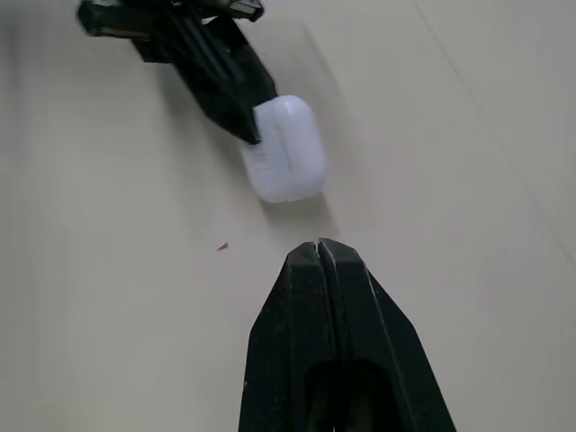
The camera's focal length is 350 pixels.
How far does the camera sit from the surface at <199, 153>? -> ~22.9 centimetres.
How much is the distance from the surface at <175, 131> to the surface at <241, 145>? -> ~7.7 centimetres.
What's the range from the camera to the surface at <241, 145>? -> ~18.0 centimetres.
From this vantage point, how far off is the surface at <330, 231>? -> ~21.9 centimetres.
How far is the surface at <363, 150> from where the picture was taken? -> ~25.1 centimetres.
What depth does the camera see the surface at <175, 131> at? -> ~23.3 centimetres.
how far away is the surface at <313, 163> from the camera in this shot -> ~17.4 centimetres.
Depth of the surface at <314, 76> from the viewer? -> ~27.2 centimetres.
